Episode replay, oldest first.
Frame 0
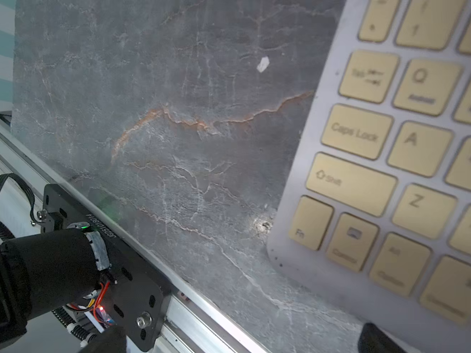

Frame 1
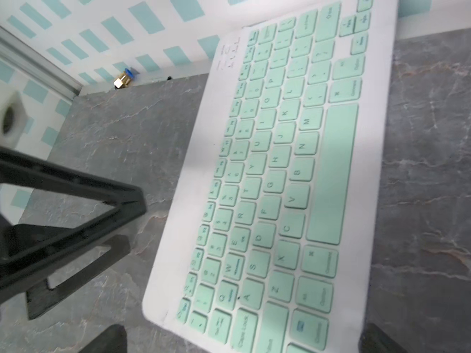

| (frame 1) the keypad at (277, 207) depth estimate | 6.2 inches |
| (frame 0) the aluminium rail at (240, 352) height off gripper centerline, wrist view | 2.9 inches down |
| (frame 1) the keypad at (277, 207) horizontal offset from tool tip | 0.8 inches to the right |
